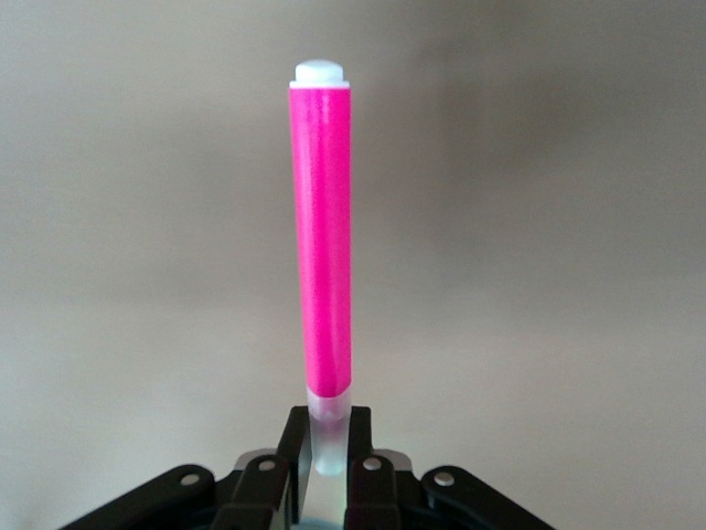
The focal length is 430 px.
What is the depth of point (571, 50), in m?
0.172
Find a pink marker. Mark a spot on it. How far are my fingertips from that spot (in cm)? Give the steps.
Where the fingertips would meet: at (329, 431), depth ≈ 16.4 cm
Pink marker: at (320, 93), depth ≈ 10.5 cm
Ahead = object depth − fingertip depth = 10.5 − 16.4 = -5.9 cm
Right of the fingertips ≈ 0.1 cm
Down from the fingertips ≈ -10.6 cm
Total distance = √(ahead² + right² + down²) = √((-5.9)² + 0.1² + (-10.6)²) = 12.1 cm
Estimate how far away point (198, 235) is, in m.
0.267
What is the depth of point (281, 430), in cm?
41.3
